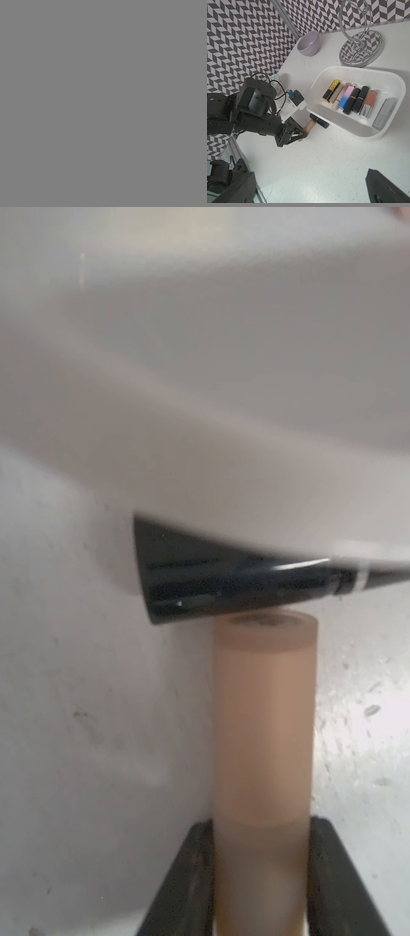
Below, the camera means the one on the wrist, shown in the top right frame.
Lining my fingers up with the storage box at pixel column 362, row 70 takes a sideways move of 6.1 inches to the right.
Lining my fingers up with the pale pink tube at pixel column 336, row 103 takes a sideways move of 4.0 inches to the right.
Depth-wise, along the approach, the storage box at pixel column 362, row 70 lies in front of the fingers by 10.3 inches.
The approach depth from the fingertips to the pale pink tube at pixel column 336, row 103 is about 10.8 inches.
